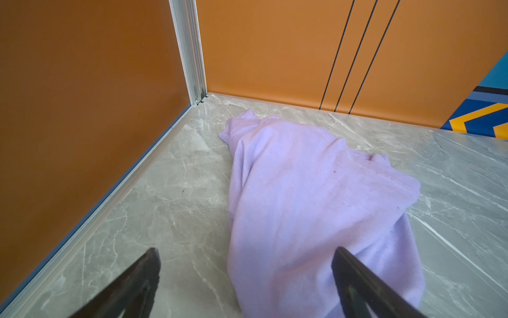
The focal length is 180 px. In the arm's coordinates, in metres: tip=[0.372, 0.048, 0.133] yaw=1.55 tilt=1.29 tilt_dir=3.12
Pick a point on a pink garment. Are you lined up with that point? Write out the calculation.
Pink garment: pixel (318, 197)
Spot straight below the gripper: (243, 296)
Offset right in the picture ≈ 0.088 m
Offset up in the picture ≈ 0.091 m
Picture right, in the arm's axes = (cos(yaw), sin(yaw)) = (cos(1.55), sin(1.55)) = (0.021, 1.000)
Picture up, in the arm's axes = (-sin(yaw), cos(yaw)) = (-1.000, 0.021)
Move = offset right × picture right + offset up × picture up = 0.088 × (0.021, 1.000) + 0.091 × (-1.000, 0.021) = (-0.089, 0.090) m
Target = tip + move = (0.372, 0.048) + (-0.089, 0.090) = (0.283, 0.138) m
Distance to move = √((-0.089)² + 0.090²) = 0.127 m
Lined up (within 0.02 m)? 0.127 ≥ 0.02, so no
